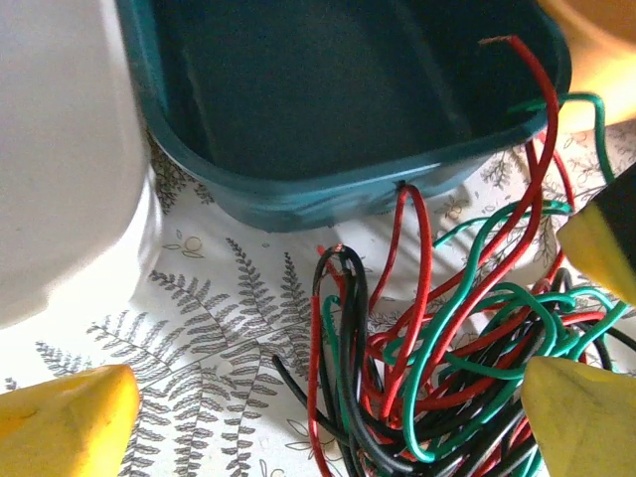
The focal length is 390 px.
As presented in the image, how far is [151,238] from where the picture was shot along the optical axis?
0.160 metres

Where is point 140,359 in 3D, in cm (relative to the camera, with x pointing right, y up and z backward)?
(-7.6, -5.0, -16.1)

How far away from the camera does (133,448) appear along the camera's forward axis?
14.9cm

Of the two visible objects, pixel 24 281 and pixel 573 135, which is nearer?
pixel 24 281

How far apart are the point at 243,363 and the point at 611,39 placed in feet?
0.676

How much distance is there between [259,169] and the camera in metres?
0.194

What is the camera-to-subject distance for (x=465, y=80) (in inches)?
8.08

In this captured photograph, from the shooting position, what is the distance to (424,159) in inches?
5.02

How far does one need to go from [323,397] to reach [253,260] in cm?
6.7

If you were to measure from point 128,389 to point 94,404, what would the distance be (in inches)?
0.50

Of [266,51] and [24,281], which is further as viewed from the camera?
[266,51]

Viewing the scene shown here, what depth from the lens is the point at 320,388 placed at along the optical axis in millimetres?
161

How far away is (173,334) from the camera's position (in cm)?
16.5

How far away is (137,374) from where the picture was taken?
0.521ft

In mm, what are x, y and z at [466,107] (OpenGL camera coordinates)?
(78, 71, -208)

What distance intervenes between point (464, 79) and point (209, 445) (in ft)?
0.699

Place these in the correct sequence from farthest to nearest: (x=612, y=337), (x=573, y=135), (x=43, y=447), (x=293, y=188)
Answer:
(x=573, y=135), (x=612, y=337), (x=293, y=188), (x=43, y=447)

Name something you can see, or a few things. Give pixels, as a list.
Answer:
- cables [437, 368]
